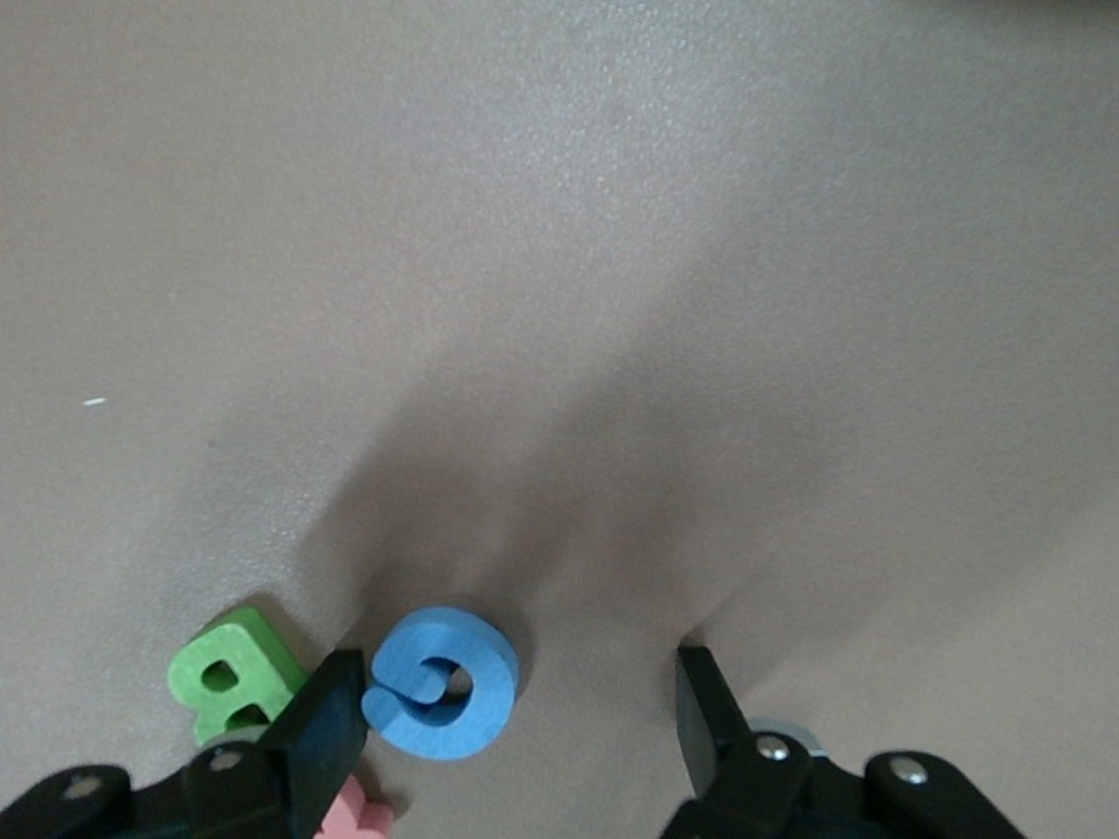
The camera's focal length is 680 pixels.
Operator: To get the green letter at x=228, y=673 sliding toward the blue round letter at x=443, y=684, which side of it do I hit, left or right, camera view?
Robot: left
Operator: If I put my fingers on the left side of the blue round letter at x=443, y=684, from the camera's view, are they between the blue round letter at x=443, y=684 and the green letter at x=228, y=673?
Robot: yes
